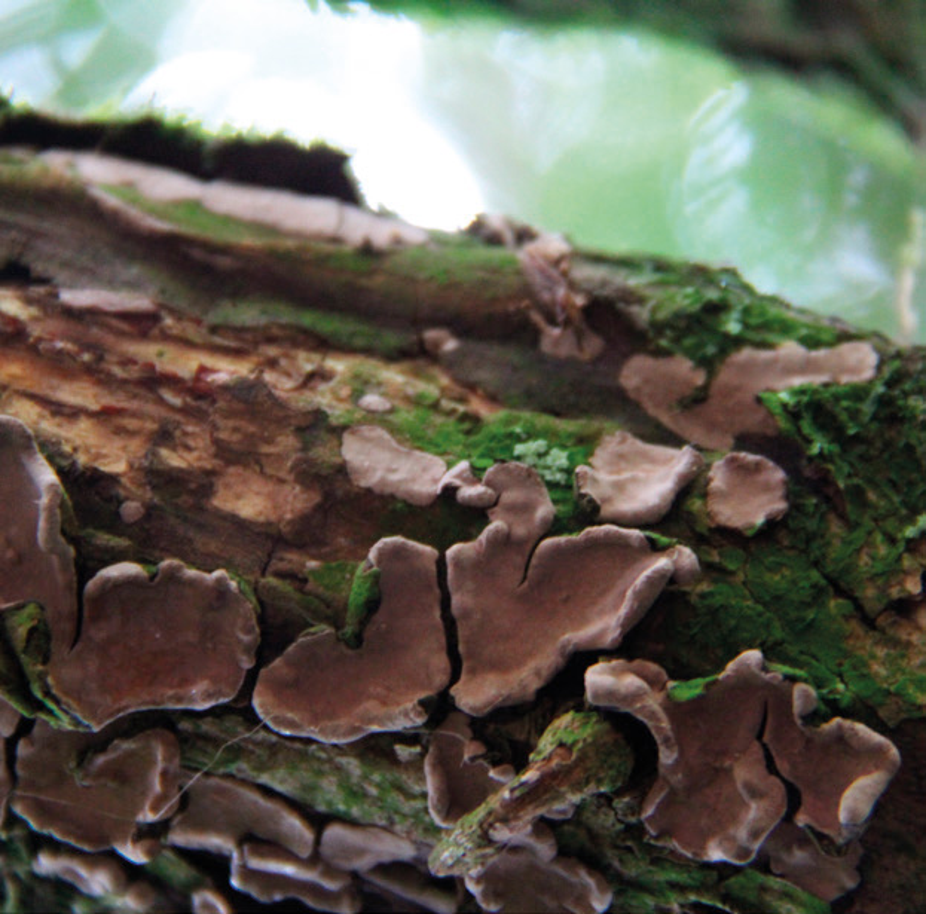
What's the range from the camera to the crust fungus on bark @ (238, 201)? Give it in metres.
0.130 metres
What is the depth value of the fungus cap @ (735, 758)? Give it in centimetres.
9.1 centimetres
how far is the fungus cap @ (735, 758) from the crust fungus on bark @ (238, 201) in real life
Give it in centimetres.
8.7 centimetres
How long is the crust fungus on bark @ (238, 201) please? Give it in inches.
1.9 inches
